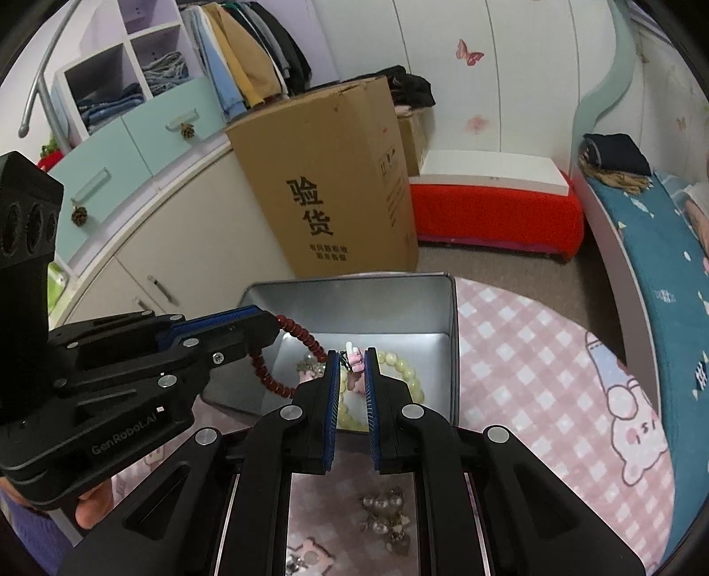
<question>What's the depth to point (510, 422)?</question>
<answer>around 145 millimetres</answer>
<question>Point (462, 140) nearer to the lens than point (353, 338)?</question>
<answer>no</answer>
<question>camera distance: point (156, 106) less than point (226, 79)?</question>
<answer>yes</answer>
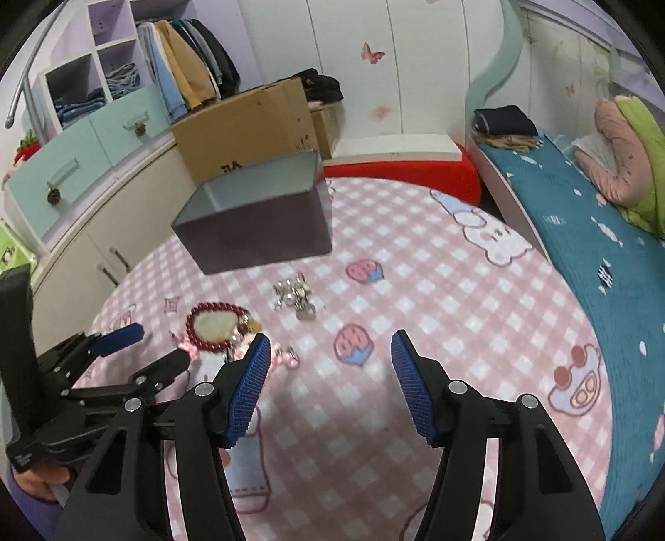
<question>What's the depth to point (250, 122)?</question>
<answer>around 693 millimetres</answer>
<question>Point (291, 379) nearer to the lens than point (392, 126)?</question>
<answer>yes</answer>
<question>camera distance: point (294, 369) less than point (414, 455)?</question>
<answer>no</answer>
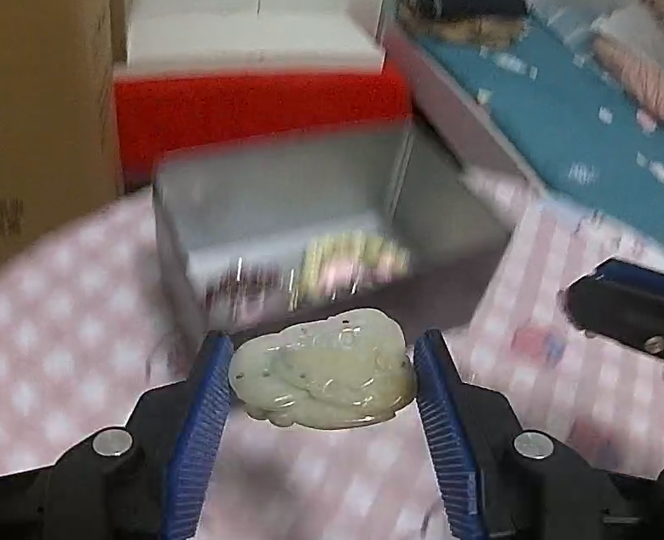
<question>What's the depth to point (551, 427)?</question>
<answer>around 240 millimetres</answer>
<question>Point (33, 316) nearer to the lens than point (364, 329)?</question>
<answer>no</answer>
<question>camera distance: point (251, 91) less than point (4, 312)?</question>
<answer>no</answer>
